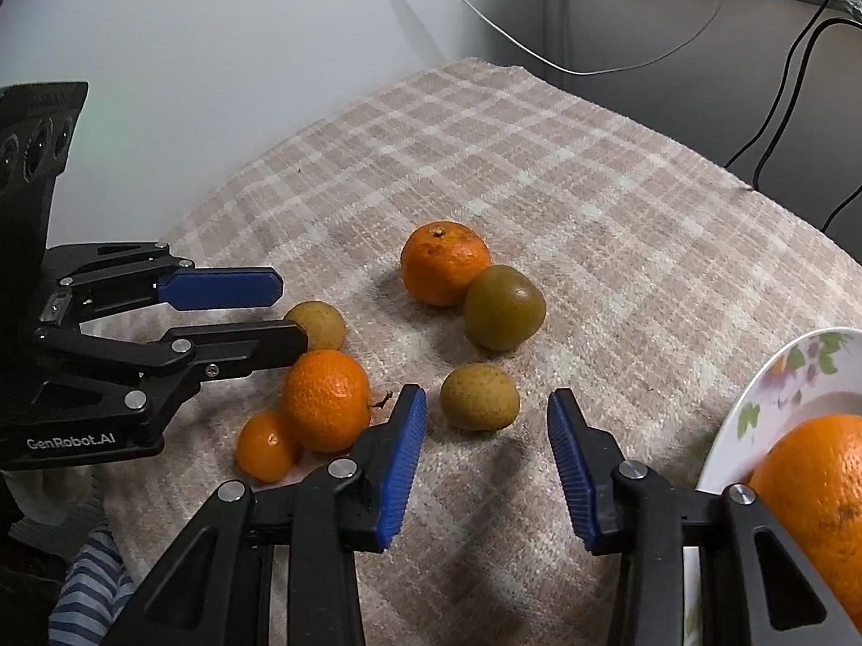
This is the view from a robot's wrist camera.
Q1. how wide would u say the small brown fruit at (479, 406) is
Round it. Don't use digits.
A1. three centimetres

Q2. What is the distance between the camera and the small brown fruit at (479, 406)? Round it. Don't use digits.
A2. twelve centimetres

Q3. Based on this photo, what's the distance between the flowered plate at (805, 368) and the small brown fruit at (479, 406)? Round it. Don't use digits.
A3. thirteen centimetres

